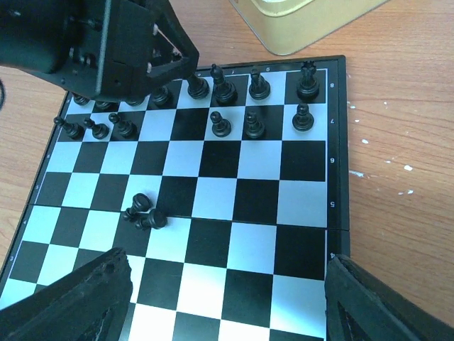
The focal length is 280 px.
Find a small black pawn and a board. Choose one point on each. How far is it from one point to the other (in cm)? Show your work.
Small black pawn: at (303, 118), depth ≈ 20.2 cm
Board: at (256, 209), depth ≈ 19.7 cm
Gap in the image plane ≈ 7.4 cm
Depth gap = 20.2 - 19.7 = 0.5 cm
Straight-line distance = sqrt(gap in the image plane^2 + depth gap^2) = sqrt(7.4^2 + 0.5^2) = 7.4 cm
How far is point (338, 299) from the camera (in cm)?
8.3
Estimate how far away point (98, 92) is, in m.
0.131
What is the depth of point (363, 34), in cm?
24.4
